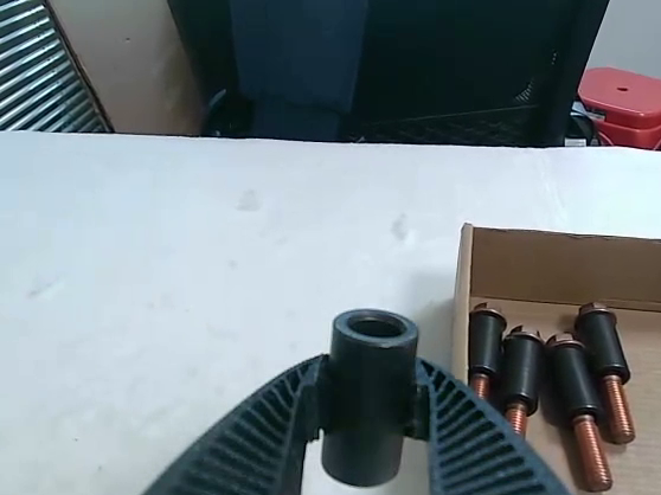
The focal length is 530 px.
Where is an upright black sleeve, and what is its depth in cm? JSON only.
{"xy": [370, 354], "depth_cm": 12.1}
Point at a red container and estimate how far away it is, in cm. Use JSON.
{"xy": [634, 102], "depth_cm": 124.5}
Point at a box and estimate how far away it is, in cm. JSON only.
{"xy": [592, 265], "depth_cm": 27.7}
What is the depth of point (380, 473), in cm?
13.3
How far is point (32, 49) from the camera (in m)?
0.933
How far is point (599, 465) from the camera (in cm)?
21.1
